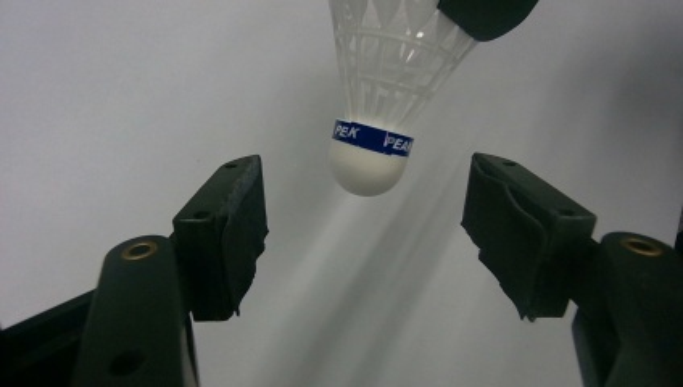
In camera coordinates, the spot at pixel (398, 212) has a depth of 0.177 metres.
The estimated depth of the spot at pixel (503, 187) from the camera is 0.087 metres.
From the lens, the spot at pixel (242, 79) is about 0.207 metres away.
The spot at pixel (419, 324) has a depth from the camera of 0.154 metres.
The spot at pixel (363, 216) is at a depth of 0.175 metres.
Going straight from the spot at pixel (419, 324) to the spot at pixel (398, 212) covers 0.054 metres.
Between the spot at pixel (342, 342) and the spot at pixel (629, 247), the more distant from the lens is the spot at pixel (342, 342).
